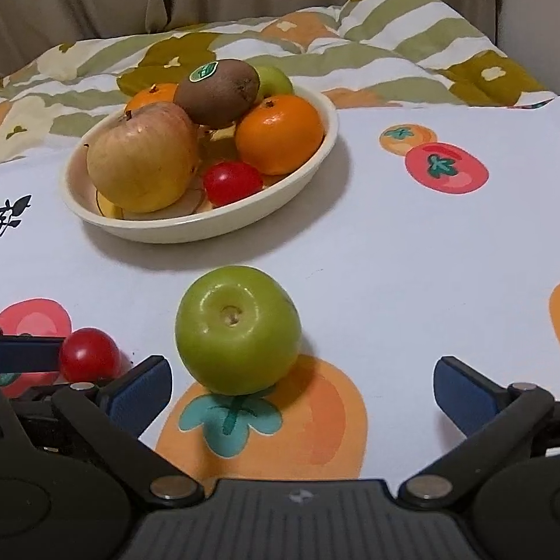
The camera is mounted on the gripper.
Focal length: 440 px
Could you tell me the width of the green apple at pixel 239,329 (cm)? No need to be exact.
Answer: 5 cm
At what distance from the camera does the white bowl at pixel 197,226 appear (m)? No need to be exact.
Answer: 0.23 m
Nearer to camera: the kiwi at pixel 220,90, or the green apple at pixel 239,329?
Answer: the green apple
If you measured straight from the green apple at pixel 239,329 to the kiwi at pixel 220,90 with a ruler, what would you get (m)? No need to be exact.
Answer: 0.16 m
